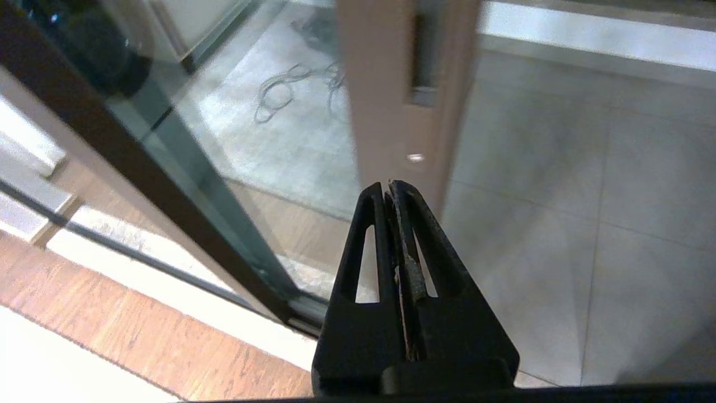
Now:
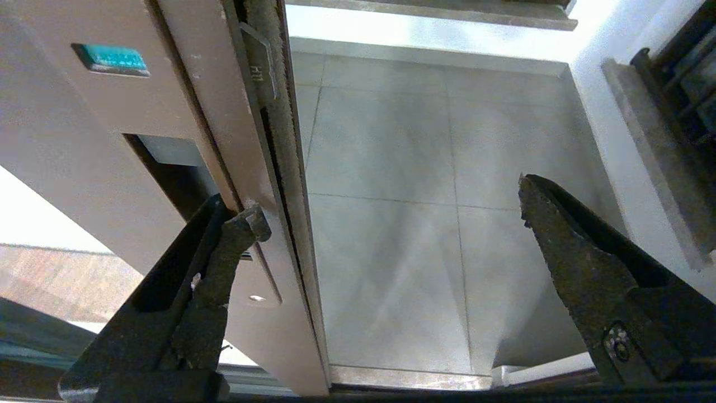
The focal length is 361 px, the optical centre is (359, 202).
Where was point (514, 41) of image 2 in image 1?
[714, 52]
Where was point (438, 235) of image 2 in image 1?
[570, 245]
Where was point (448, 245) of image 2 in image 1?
[579, 258]
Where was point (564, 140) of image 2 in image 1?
out of view
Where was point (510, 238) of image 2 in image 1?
[656, 268]
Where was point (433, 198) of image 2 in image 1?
[571, 208]
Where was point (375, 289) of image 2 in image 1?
[491, 280]
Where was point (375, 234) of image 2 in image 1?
[501, 229]
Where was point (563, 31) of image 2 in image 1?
out of view
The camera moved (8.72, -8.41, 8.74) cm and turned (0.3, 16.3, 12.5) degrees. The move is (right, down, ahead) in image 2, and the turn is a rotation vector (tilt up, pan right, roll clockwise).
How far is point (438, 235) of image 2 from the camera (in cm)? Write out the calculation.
In image 1: (570, 245)
Lens distortion: small
With the camera's turn undone = (570, 245) rotated by (-0.3, -16.3, -12.5) degrees = (454, 211)
Disparity in y = 211 - 235 = -24 px
Pixels from centre = 211 - 202 = 9 px
Depth = (focal length * move down - pixels from centre * move ahead) / disparity = (361 * (-8.41) - 9 * 8.74) / (-24) = (-3036.01 - 78.66) / (-24) = -3114.67 / (-24) = 129.8 cm
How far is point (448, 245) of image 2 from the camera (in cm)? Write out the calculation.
In image 1: (579, 258)
Lens distortion: small
With the camera's turn undone = (579, 258) rotated by (-0.3, -16.3, -12.5) degrees = (463, 220)
Disparity in y = 220 - 245 = -25 px
Pixels from centre = 220 - 202 = 18 px
Depth = (focal length * move down - pixels from centre * move ahead) / disparity = (361 * (-8.41) - 18 * 8.74) / (-25) = (-3036.01 - 157.32) / (-25) = -3193.33 / (-25) = 127.7 cm
